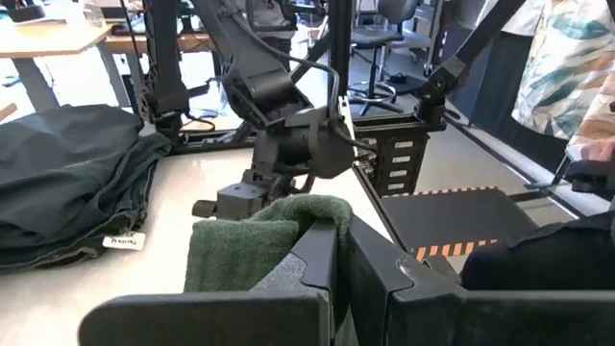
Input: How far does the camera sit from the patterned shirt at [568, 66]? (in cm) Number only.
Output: 182.8
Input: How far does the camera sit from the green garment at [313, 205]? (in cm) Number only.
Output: 10.1
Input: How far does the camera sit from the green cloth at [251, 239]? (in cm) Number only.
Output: 10.3
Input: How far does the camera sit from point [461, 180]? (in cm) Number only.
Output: 219.8
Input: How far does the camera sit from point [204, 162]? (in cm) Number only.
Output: 64.0
